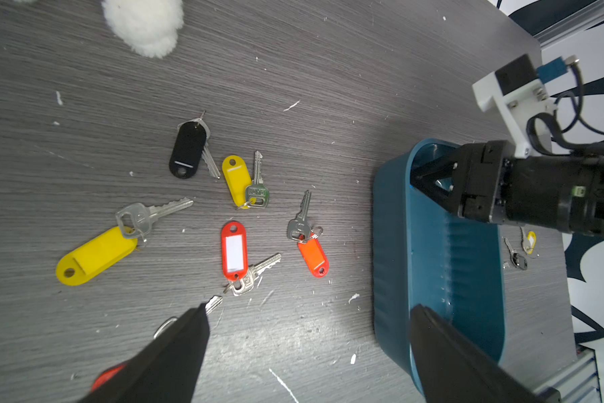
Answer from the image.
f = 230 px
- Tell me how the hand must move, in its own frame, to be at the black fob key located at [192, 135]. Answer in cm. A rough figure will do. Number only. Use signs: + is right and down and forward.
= (-10, -4, 14)
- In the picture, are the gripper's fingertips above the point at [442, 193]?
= No.
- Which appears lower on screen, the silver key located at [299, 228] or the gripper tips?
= The gripper tips.
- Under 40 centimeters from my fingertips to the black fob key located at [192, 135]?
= Yes.
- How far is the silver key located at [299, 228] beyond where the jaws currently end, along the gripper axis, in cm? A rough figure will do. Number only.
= 13
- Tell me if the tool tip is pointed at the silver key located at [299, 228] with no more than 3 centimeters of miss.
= No.
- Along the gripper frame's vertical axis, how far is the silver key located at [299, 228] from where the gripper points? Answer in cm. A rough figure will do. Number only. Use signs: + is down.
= 5
